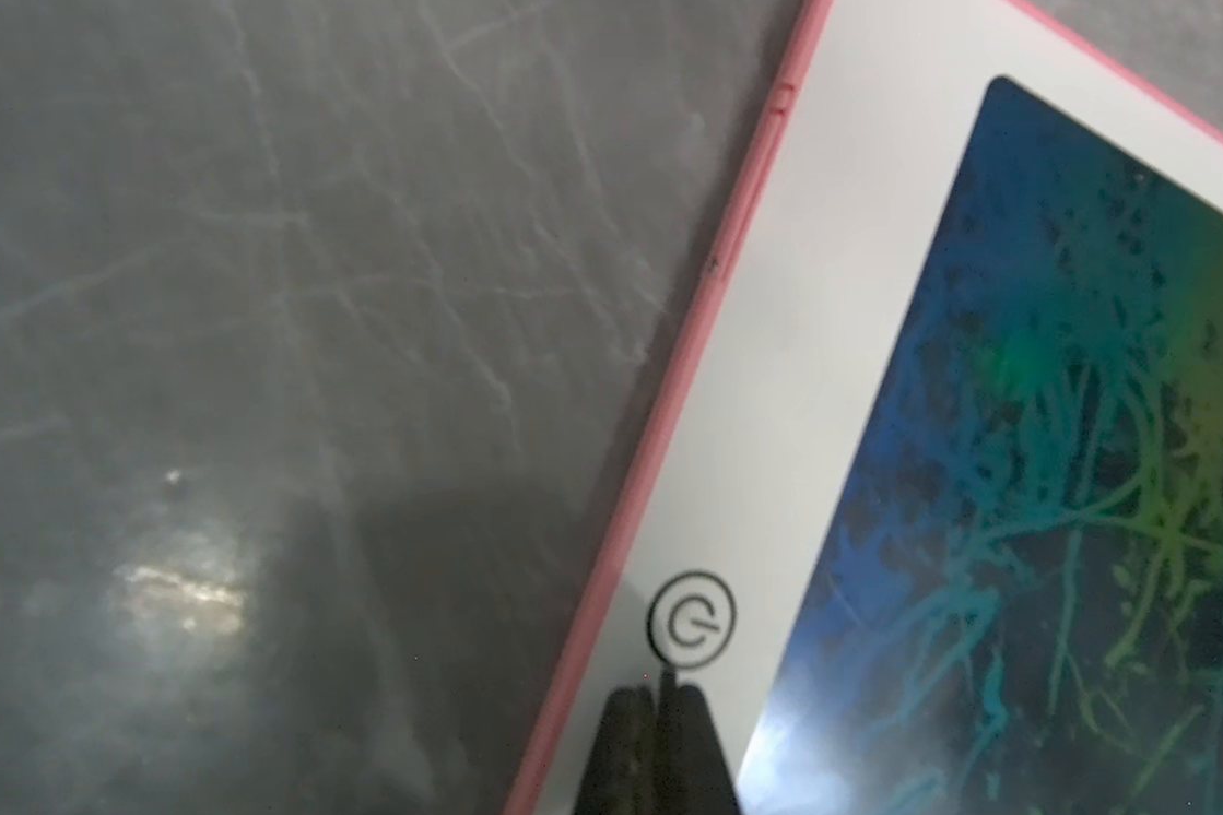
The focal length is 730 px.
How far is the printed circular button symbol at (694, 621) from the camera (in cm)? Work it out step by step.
Actual size ≈ 1.2 cm
Opposite edges: (647, 621), (736, 621)
Size in the image = 736 − 647 = 89 px
Distance from the camera = focal length × actual size ÷ size in the image = 730 × 1.2 ÷ 89 = 9.8 cm
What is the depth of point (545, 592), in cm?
9.5
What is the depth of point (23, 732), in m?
0.081
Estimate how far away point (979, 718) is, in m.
0.111
